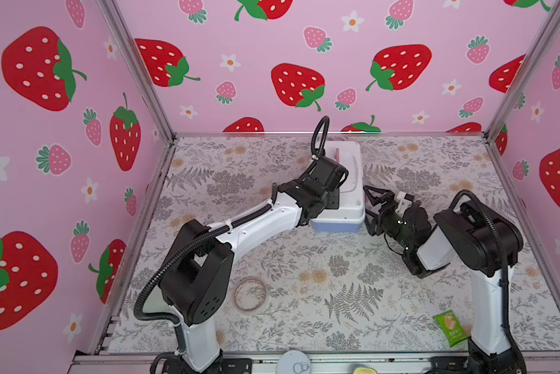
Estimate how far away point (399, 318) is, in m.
0.840
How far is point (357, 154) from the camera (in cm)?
101.0
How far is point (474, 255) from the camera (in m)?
0.570
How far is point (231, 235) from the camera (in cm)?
51.1
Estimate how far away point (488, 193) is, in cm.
108.2
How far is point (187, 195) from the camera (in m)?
1.076
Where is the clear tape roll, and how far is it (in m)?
(249, 293), 0.882 m
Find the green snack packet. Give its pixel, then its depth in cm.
(454, 333), 80.1 cm
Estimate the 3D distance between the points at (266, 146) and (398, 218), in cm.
54.5
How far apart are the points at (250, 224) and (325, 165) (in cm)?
22.1
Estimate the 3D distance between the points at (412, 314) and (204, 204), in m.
0.672
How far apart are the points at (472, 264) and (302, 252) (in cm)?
48.4
